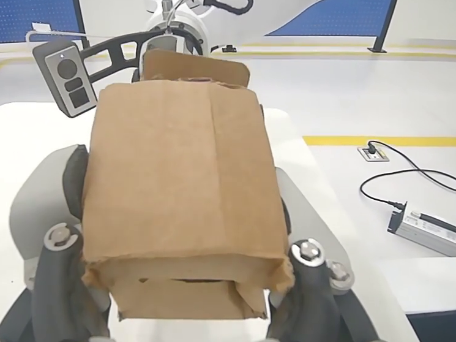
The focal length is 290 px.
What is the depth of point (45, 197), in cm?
8.9
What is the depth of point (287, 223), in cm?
9.9
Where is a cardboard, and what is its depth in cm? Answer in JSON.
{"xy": [185, 231], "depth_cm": 8.8}
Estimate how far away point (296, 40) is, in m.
2.98
